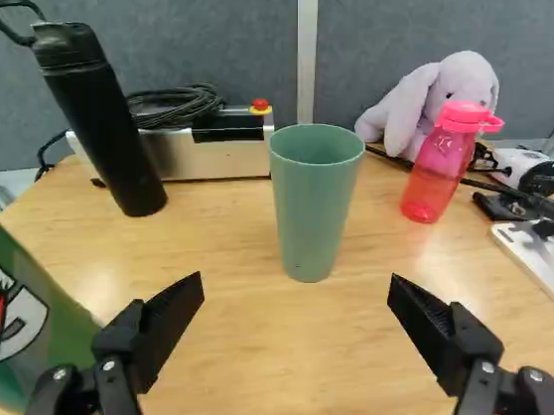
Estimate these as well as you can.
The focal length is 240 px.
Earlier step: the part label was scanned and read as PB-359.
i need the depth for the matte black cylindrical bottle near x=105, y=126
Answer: roughly 334mm
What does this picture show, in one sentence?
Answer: It shows a robot gripper's view of a wooden table holding a green cup, bottles, a plush toy and some equipment.
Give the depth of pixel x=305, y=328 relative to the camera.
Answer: roughly 248mm
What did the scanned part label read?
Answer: The part label read PB-359.
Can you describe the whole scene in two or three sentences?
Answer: A green cup stands on a light wood-grain table between two black gripper fingers, with a black bottle to the left and a pink bottle to the right. A pale plush toy with long floppy ears, a metallic box with a red button and a coil of dark cable sit towards the back, against grey panels. Part of a green object with a printed design shows at the left edge.
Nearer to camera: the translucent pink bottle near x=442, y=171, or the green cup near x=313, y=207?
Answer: the green cup
